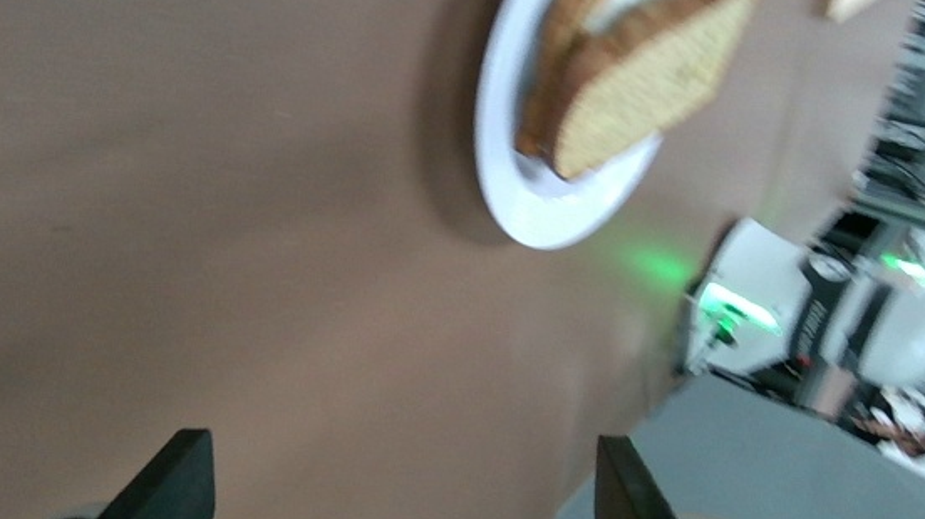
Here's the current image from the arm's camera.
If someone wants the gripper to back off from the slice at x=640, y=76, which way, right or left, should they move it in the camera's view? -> left
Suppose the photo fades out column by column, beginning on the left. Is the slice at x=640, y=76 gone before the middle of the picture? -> no
